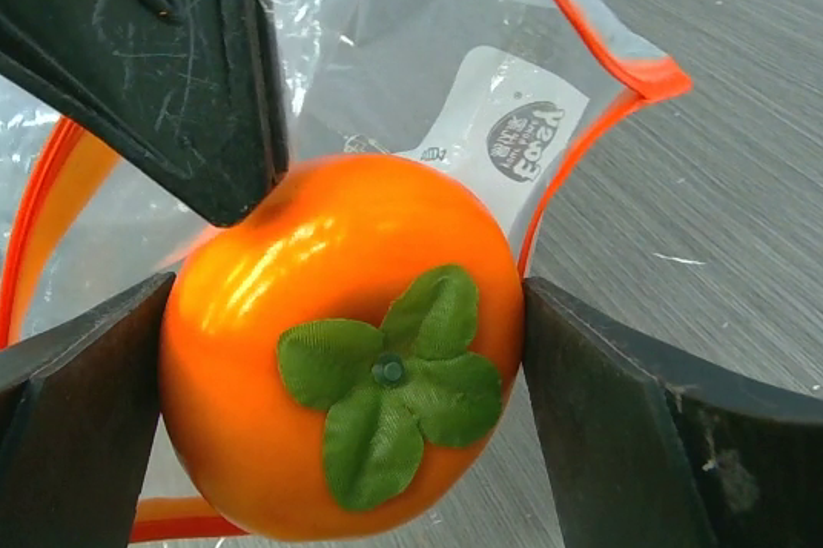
Input: For a 10 centimetres opening, is the orange fruit narrow enough? (yes/no)
Output: Yes
Input: distance from camera to the orange fruit? Measure in cm.
Output: Around 11.0 centimetres.
